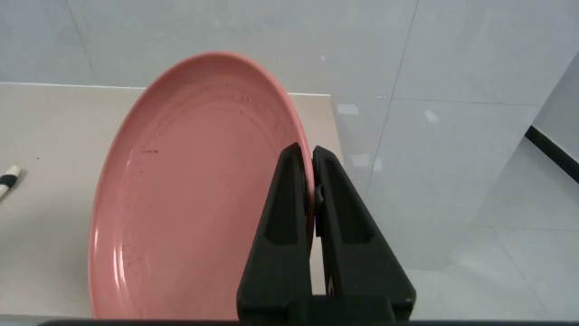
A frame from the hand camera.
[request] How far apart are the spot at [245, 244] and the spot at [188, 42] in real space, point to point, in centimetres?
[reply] 66.4 cm
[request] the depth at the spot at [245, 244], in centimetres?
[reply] 13.9 cm
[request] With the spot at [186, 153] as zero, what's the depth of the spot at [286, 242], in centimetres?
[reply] -9.0 cm
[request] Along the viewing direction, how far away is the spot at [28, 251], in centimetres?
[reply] 37.1 cm
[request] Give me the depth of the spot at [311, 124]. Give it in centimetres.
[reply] 61.2 cm
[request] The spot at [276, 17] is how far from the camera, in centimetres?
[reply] 62.8 cm
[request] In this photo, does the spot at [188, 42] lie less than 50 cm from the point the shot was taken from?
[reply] nope
